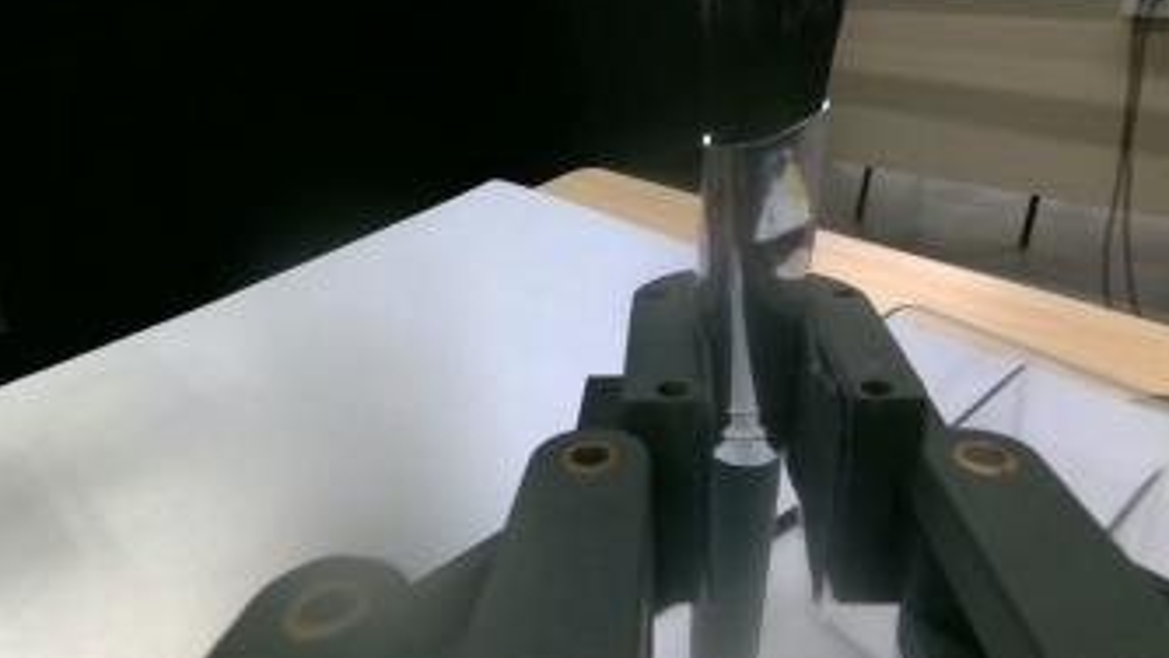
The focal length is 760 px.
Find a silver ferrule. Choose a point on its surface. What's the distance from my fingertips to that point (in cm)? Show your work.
Where the fingertips would meet: pixel (737, 333), depth ≈ 11.2 cm
Silver ferrule: pixel (757, 183), depth ≈ 7.9 cm
Forward = object depth - fingertip depth = 7.9 - 11.2 = -3.3 cm
Right of the fingertips ≈ 0.0 cm
Down from the fingertips ≈ -1.7 cm
Distance = √(forward² + right² + down²) = √((-3.3)² + 0.0² + (-1.7)²) = 3.7 cm
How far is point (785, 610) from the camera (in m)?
0.27
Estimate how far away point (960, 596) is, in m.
0.06
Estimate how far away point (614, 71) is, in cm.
134.6
